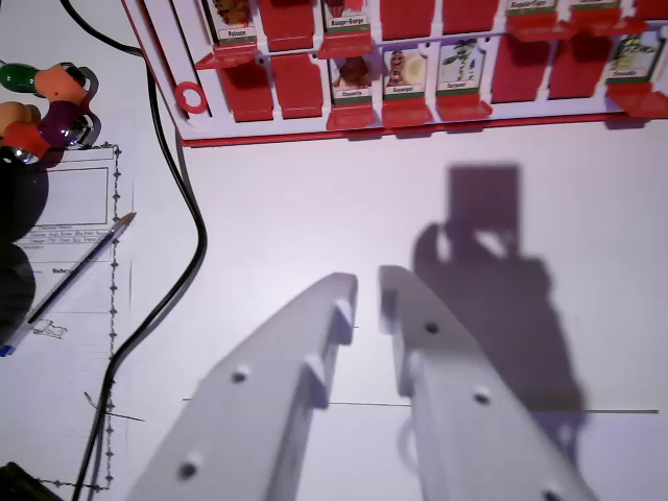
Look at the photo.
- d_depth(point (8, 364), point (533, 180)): 3.7 cm
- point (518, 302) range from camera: 22.1 cm
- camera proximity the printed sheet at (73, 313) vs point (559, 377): point (559, 377)
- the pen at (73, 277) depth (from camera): 25.7 cm
